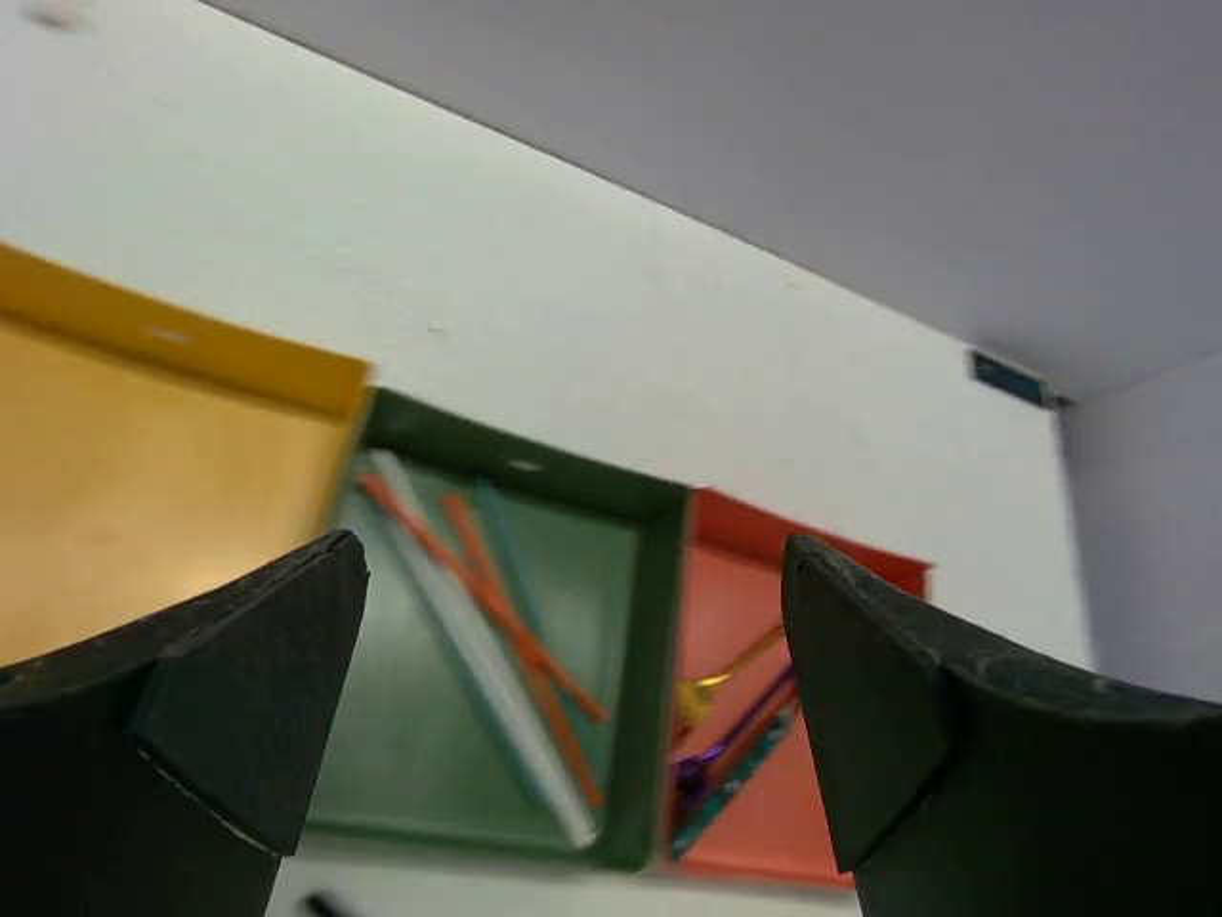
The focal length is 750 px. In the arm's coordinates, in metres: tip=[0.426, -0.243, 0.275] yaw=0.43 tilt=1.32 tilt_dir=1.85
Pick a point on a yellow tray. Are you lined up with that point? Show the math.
Yellow tray: pixel (151, 478)
Going straight down, the gripper lands at: (320, 683)
Error right in the image ≈ -0.091 m
Error up in the image ≈ 0.090 m
Image right, in the arm's axes = (cos(yaw), sin(yaw)) = (cos(0.43), sin(0.43)) = (0.909, 0.417)
Image up, in the arm's axes = (-sin(yaw), cos(yaw)) = (-0.417, 0.909)
Move = error right × image right + error up × image up = -0.091 × (0.909, 0.417) + 0.090 × (-0.417, 0.909) = (-0.120, 0.044) m
Target = tip + move = (0.426, -0.243) + (-0.120, 0.044) = (0.306, -0.199) m
Distance to move = √((-0.120)² + 0.044²) = 0.128 m
Lined up (within 0.02 m)? 0.128 ≥ 0.02, so no
